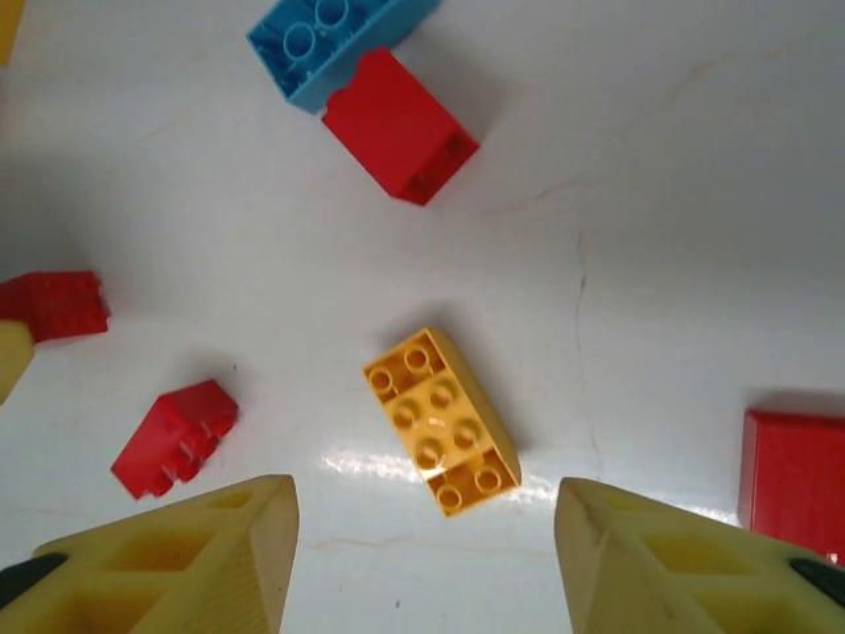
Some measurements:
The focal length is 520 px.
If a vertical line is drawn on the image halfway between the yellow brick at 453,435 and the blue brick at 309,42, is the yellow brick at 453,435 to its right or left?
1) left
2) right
2) right
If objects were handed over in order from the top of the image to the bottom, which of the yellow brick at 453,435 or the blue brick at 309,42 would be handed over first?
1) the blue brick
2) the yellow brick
1) the blue brick
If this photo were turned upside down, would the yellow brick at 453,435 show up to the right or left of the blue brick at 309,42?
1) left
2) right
1) left
